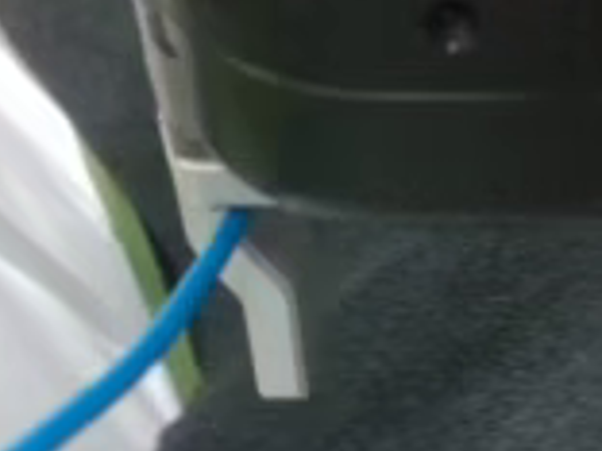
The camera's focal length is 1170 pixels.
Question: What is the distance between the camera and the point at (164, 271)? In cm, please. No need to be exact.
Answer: 79 cm.

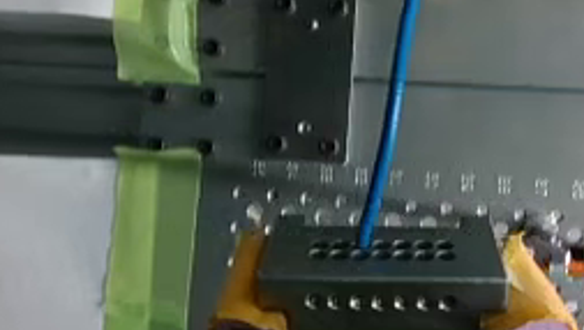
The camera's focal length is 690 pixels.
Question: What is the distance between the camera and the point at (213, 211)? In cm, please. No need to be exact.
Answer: 41 cm.

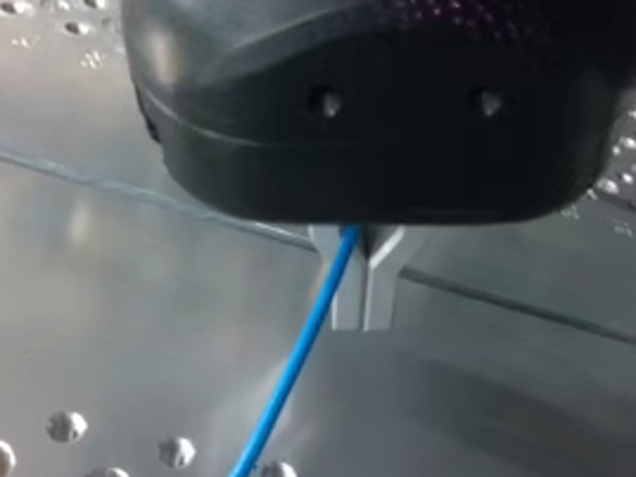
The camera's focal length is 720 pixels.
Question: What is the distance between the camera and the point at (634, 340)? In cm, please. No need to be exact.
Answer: 20 cm.

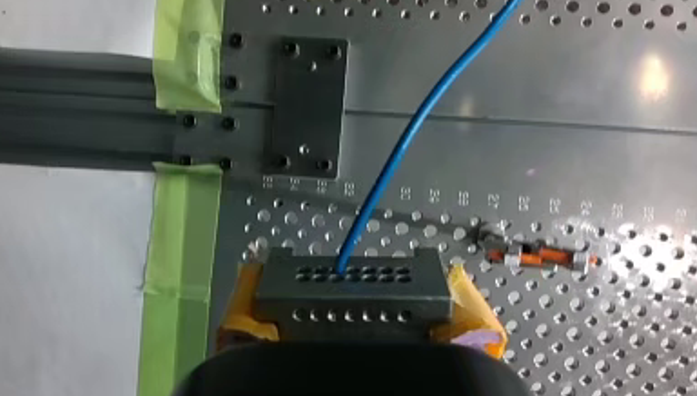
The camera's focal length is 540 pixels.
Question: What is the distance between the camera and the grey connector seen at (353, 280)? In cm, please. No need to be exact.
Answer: 12 cm.

